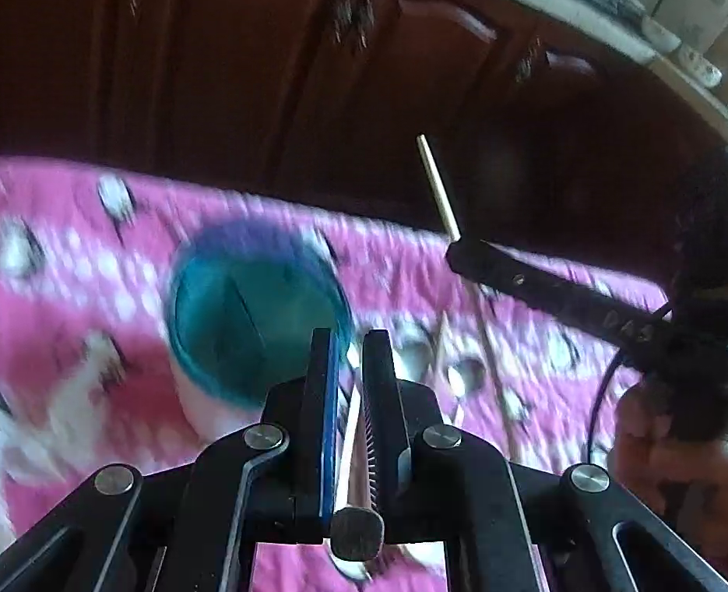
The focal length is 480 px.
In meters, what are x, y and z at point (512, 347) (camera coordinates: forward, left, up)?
(0.517, -0.165, -0.059)

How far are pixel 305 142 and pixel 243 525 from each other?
104.0 centimetres

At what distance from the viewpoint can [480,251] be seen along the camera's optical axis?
0.751 ft

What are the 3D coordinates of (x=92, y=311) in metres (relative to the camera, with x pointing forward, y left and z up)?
(0.351, 0.222, -0.018)

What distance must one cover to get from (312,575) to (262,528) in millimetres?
290

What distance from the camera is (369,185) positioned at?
118.5cm

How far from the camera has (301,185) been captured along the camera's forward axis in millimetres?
1140

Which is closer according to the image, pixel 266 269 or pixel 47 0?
pixel 266 269

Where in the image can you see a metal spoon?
[353,494]

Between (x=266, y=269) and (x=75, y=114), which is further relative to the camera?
(x=75, y=114)

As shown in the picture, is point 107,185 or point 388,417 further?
point 107,185

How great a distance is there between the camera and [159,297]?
0.39 metres

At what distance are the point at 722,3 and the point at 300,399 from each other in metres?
1.97

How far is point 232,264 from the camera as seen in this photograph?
0.32 metres

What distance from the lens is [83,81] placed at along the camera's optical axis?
0.77 m

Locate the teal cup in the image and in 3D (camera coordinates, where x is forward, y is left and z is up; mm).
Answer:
(256, 315), at (338, 76, -14)

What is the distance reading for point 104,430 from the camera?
12.29 inches

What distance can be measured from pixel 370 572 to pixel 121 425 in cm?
21.6

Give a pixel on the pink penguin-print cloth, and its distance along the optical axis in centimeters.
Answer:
[57, 315], 33.2 centimeters

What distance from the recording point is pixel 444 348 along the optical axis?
47.8cm
